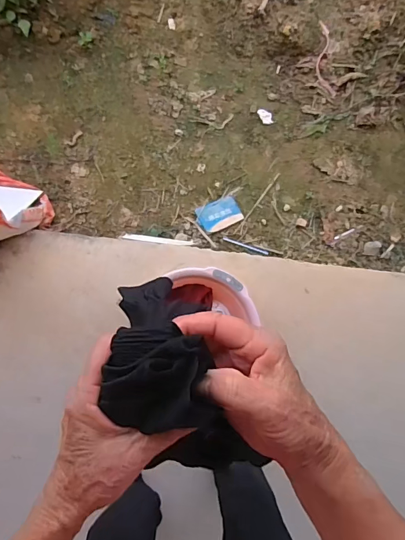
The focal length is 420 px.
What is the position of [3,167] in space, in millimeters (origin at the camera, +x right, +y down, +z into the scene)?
(-622, -323, 1278)

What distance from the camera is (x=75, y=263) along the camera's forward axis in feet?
3.762

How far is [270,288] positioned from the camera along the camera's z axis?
1132 mm

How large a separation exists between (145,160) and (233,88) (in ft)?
1.230

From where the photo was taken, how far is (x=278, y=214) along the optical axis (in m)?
1.267

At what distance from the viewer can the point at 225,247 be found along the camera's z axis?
1229 mm

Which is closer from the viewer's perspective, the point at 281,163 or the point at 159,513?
the point at 159,513

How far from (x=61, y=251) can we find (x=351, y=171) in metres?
0.913

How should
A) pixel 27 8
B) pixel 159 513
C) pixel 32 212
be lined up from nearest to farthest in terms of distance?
pixel 159 513
pixel 32 212
pixel 27 8

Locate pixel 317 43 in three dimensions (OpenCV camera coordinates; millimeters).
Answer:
(364, -721, 1309)

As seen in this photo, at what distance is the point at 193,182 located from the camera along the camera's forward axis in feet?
4.216

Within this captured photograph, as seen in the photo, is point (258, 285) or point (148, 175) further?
point (148, 175)

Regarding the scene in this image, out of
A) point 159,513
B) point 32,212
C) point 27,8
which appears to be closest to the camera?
point 159,513

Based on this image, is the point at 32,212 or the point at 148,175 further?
the point at 148,175

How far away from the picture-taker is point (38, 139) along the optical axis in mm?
1294

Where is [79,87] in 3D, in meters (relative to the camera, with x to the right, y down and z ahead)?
(-0.402, -0.597, 1.331)

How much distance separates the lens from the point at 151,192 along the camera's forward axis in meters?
1.277

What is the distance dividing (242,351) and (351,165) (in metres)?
1.194

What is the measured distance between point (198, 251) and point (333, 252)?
0.409 metres

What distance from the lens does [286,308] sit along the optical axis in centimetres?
113.2

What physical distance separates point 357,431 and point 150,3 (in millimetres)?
1447

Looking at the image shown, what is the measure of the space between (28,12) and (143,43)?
0.366 m

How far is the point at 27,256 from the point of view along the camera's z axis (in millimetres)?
1126
